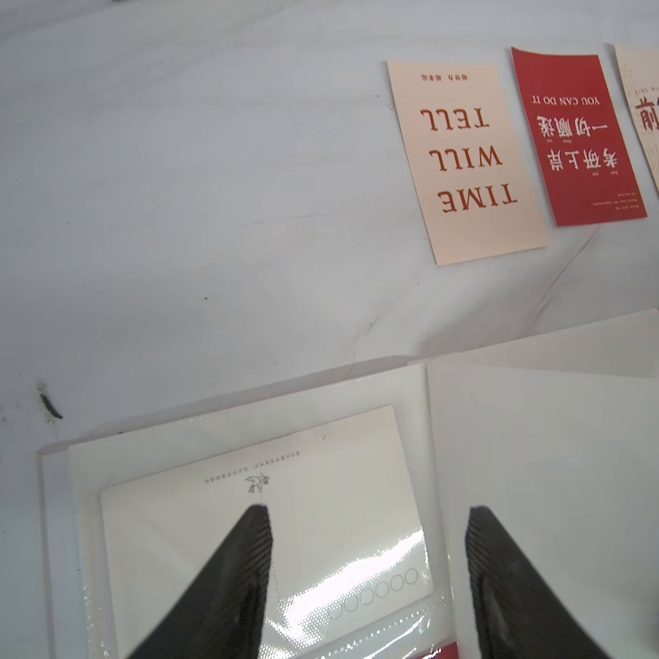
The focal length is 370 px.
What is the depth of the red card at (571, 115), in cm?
29.9
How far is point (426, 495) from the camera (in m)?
0.20
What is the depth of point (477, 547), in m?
0.09
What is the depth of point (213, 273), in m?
0.21
